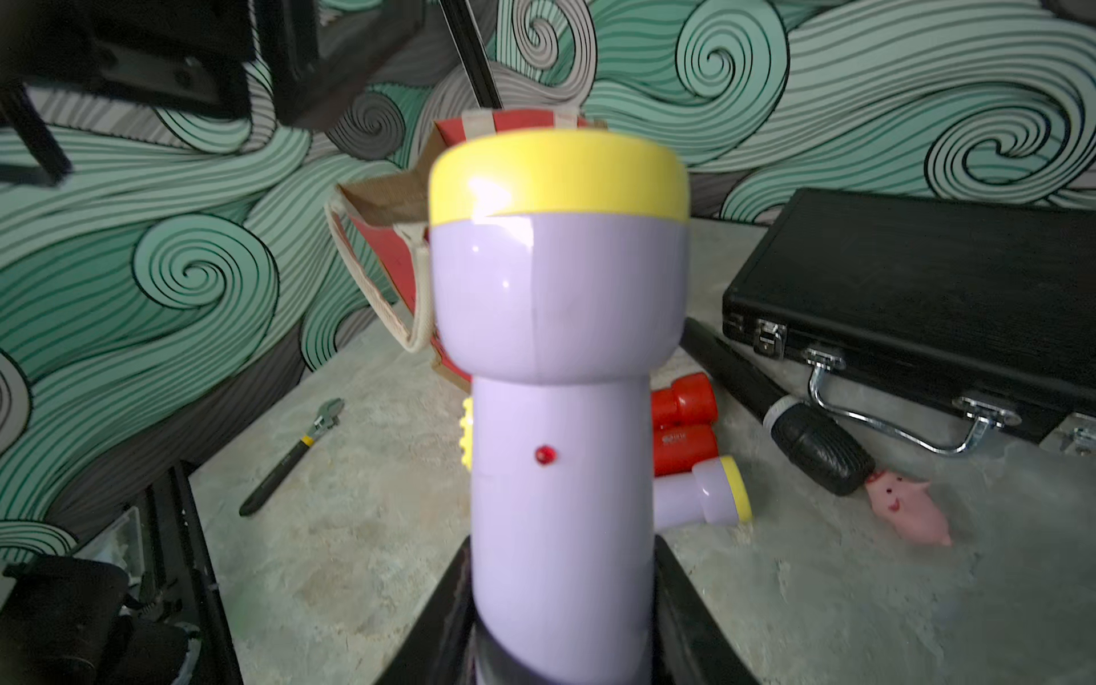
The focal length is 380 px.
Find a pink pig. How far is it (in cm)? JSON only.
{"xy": [903, 505], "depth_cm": 25.9}
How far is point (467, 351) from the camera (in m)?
0.070
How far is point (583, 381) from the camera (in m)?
0.067
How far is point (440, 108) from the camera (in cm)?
69.3
